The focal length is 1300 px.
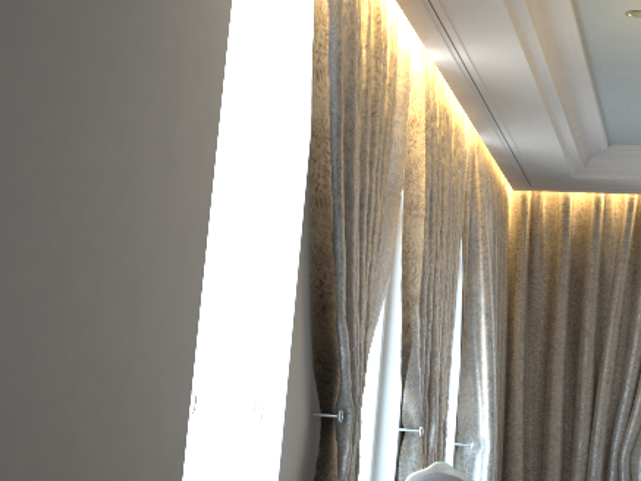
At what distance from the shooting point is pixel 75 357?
4.69 meters

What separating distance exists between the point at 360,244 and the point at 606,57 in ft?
10.1

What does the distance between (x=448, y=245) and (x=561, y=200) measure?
345 cm

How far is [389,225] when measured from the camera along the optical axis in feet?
28.4

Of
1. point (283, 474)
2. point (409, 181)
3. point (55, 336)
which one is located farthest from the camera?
point (409, 181)

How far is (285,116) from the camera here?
7.36 meters

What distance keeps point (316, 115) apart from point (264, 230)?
27.7 inches

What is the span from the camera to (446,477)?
884 centimetres

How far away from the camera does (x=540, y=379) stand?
13211 mm

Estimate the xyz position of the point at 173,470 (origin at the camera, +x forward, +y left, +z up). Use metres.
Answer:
(5.60, 0.63, -0.99)

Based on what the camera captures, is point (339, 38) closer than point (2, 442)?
No

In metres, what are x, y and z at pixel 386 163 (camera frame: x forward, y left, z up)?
(8.37, -0.43, 0.49)

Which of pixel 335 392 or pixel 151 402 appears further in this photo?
pixel 335 392

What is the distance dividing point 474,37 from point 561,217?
16.1 feet

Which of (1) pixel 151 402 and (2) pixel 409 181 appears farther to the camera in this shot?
(2) pixel 409 181

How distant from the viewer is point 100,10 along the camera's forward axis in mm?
4777

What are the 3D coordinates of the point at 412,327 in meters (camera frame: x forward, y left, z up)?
(9.57, -0.68, -0.64)

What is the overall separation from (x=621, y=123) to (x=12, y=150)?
817cm

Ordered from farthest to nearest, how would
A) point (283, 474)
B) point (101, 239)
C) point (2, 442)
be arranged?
point (283, 474), point (101, 239), point (2, 442)

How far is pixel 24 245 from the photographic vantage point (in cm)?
431

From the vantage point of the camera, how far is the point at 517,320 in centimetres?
1313

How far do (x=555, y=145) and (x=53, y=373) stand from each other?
7.62 m

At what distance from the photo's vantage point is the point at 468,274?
38.7 ft
